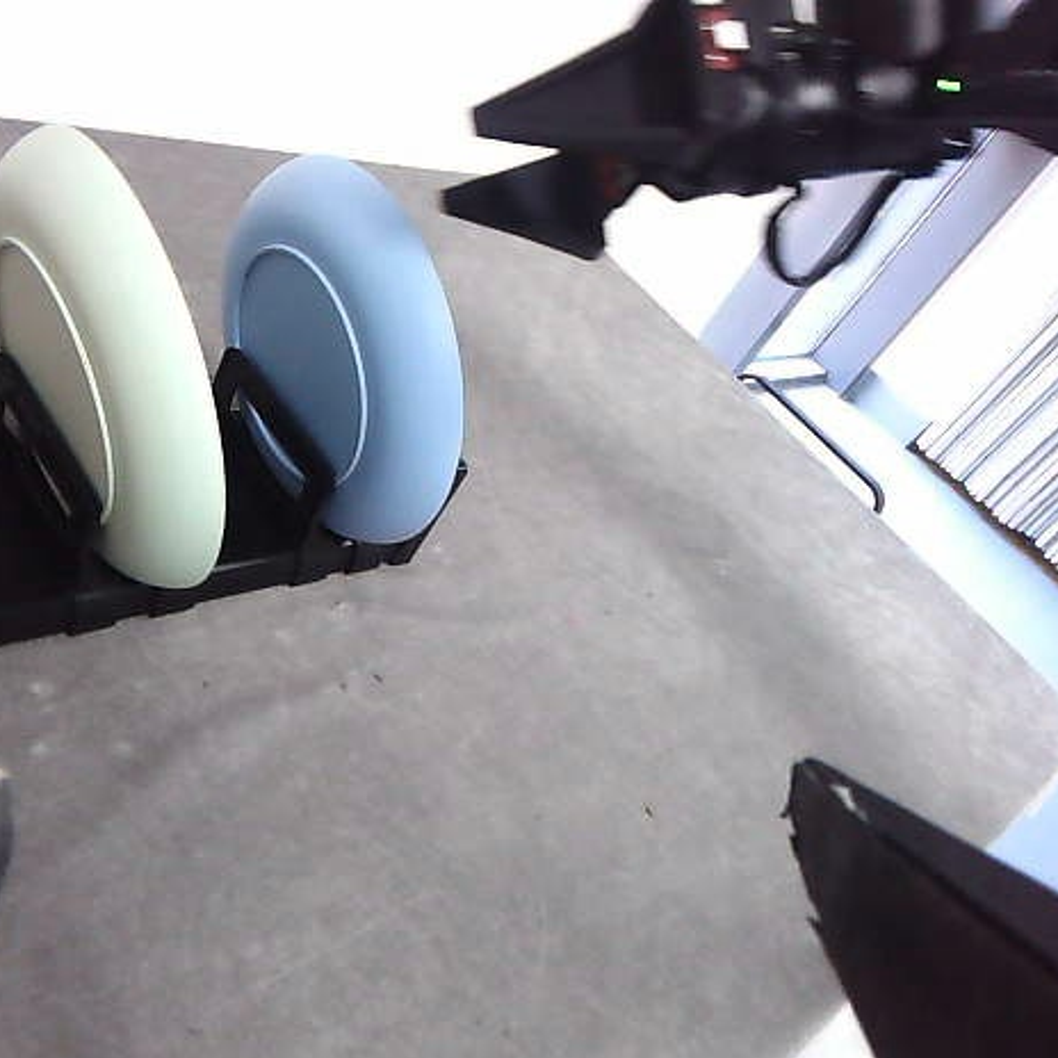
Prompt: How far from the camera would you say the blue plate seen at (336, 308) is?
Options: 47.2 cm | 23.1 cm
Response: 47.2 cm

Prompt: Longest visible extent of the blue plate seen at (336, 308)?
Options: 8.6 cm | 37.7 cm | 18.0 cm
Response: 18.0 cm

